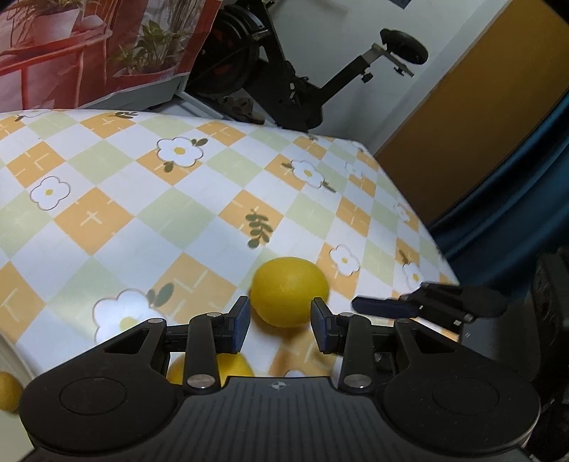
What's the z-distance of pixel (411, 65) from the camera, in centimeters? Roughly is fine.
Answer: ~95 centimeters
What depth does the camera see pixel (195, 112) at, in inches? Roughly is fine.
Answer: ~45 inches
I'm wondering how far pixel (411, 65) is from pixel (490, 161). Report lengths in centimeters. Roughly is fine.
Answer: ~68 centimeters
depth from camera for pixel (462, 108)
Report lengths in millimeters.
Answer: ~579 millimeters
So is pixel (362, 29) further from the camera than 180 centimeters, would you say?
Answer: no
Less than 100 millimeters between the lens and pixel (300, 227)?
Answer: no
